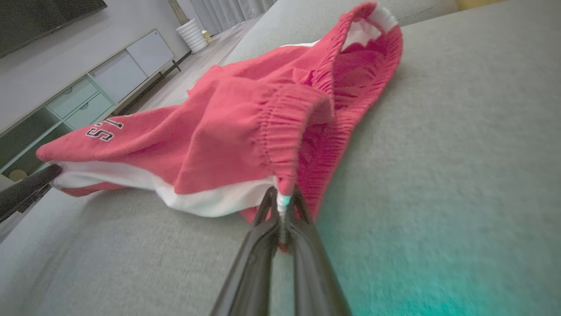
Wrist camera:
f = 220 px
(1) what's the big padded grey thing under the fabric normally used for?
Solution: sitting or lounging
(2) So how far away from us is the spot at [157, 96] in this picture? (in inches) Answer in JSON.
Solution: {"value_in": 88.6}
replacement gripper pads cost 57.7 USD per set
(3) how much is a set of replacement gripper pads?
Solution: A set costs 57.7 USD.
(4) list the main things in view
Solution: red and white garment, grey sofa, gripper jaws, low cabinet, dark screen, white bin-like container, curtain
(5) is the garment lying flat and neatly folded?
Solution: No, it's crumpled and bunched up.
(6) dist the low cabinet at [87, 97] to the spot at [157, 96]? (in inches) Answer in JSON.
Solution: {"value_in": 23.4}
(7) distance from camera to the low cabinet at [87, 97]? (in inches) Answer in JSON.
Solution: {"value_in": 71.9}
